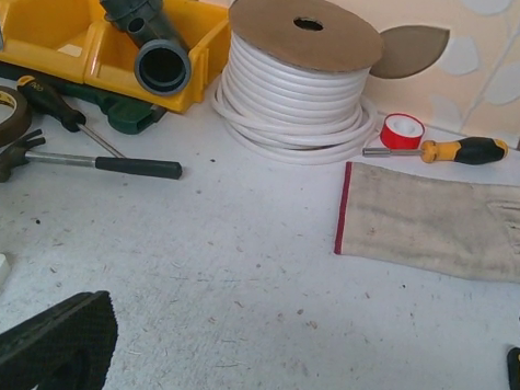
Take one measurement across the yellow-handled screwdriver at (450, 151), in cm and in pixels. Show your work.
Real size ~ 17.8 cm
Edge pixels: (362, 151), (507, 151)
Apparent size = 507 - 362 = 145 px
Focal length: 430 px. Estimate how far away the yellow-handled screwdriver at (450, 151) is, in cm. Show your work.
Depth = focal length * real size / apparent size = 430 * 17.8 / 145 = 52.8 cm
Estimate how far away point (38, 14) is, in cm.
52.1
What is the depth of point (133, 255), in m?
0.349
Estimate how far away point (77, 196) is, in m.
0.386
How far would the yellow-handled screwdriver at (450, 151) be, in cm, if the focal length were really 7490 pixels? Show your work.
Depth = focal length * real size / apparent size = 7490 * 17.8 / 145 = 919.5 cm
